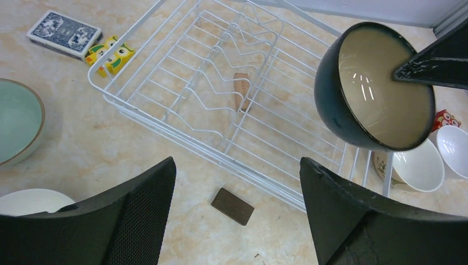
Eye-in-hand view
- Would you say the wooden block @ (x=228, y=203) is wider than 1.5 centimetres? Return a boolean.
= true
- Where along the depth axis is the bowl @ (x=376, y=110), counting from the camera? [centimeters] No need to be exact. Leave out the unit.
= 25
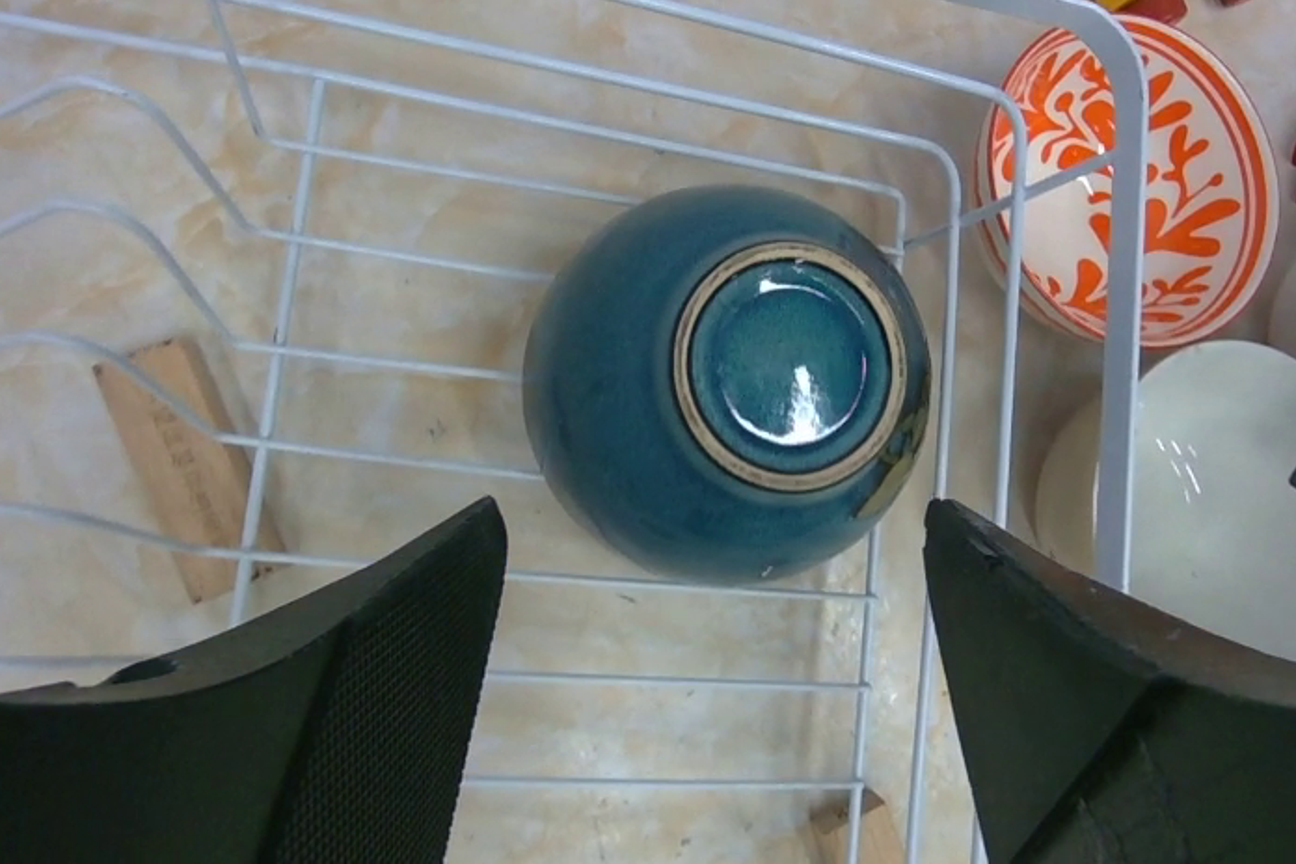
- Where along the depth axis is the dish rack, counting from the camera? [centimeters] No need to be exact. Leave out the unit.
= 25
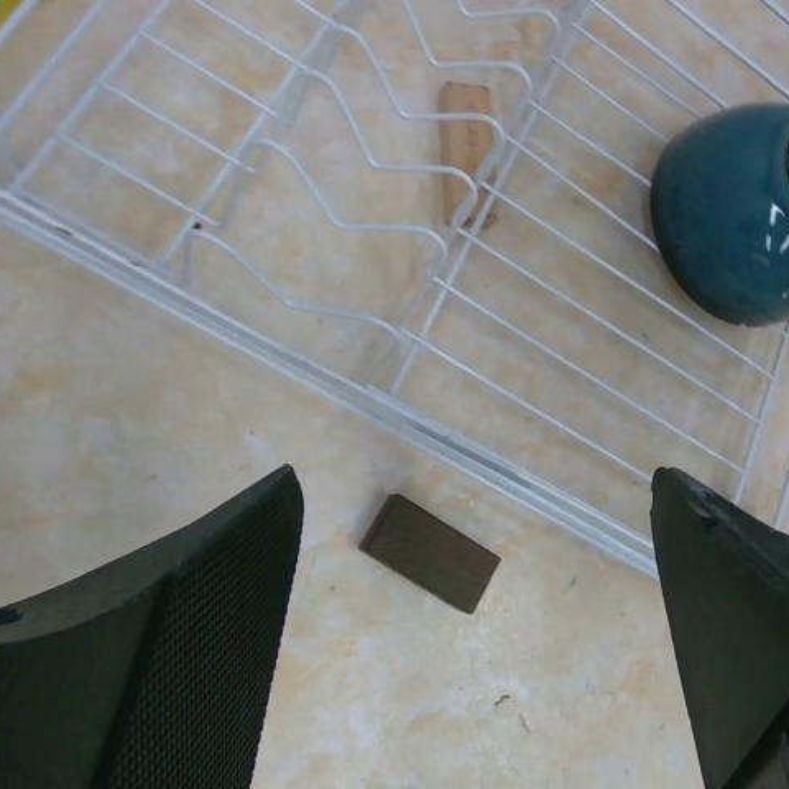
- Where along the depth axis is the small dark block, counting from the camera? [centimeters] No need to be exact. Leave out the unit.
= 32
